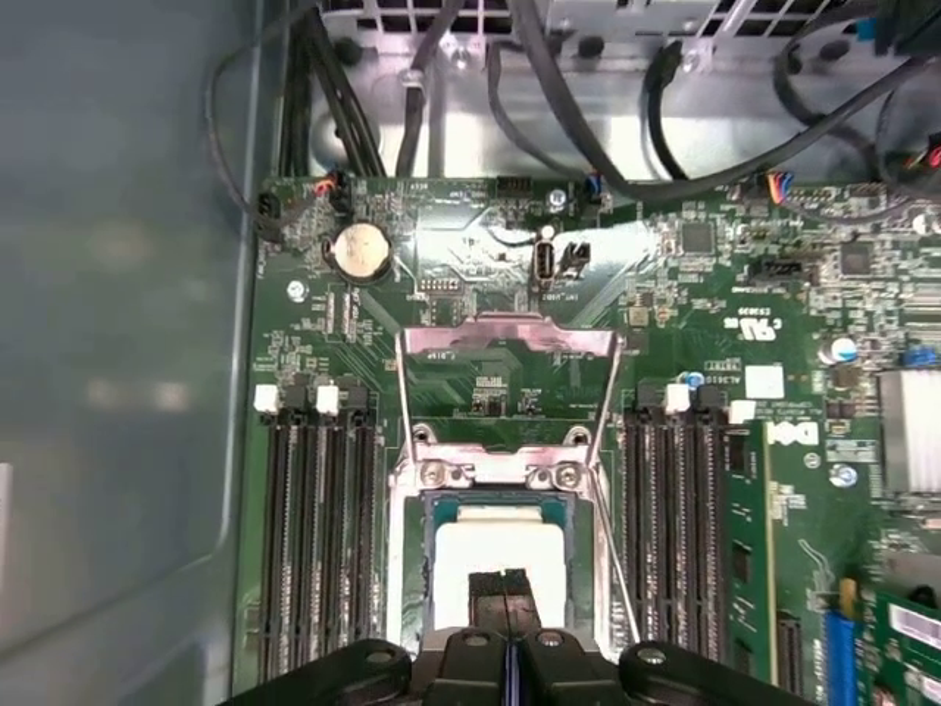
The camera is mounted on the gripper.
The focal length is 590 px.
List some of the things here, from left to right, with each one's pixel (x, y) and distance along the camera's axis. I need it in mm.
- black memory slot: [278, 433], 202 mm
- black memory slot: [303, 491], 201 mm
- black memory slot: [331, 474], 202 mm
- black cable: [352, 111], 230 mm
- black memory slot: [362, 471], 202 mm
- black cable: [415, 96], 236 mm
- black cable: [507, 127], 227 mm
- metal CPU socket bracket: [574, 466], 200 mm
- black cable: [606, 166], 186 mm
- black memory slot: [634, 533], 199 mm
- black memory slot: [657, 434], 202 mm
- black cable: [666, 63], 228 mm
- black memory slot: [669, 605], 196 mm
- green motherboard: [681, 402], 190 mm
- black memory slot: [682, 466], 201 mm
- black memory slot: [710, 428], 199 mm
- blue connector: [840, 631], 190 mm
- blue connector: [922, 356], 203 mm

